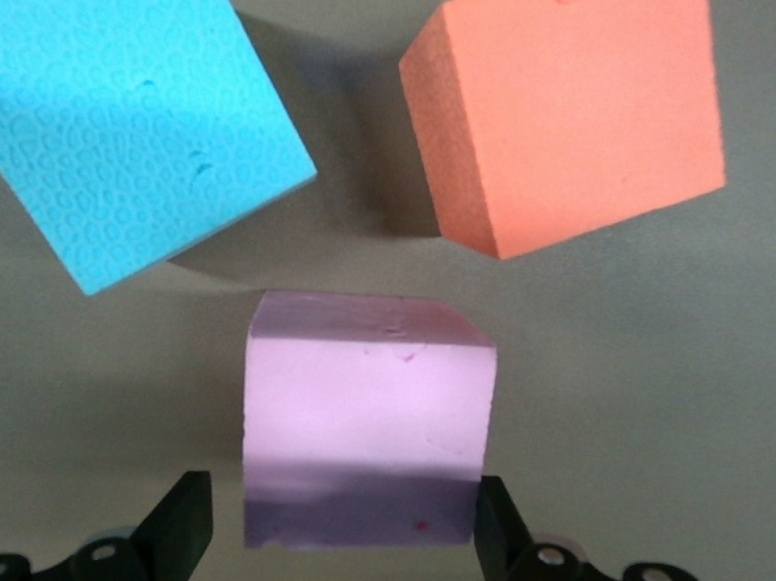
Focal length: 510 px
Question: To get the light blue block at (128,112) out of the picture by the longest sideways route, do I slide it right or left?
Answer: right

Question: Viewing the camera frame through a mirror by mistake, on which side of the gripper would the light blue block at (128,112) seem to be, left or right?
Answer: right

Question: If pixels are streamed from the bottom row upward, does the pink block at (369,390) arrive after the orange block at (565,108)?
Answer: no

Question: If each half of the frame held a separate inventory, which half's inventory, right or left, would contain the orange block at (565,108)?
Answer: right

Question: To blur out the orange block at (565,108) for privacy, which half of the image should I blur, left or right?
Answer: right

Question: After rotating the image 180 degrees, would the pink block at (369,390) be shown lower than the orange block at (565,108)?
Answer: no

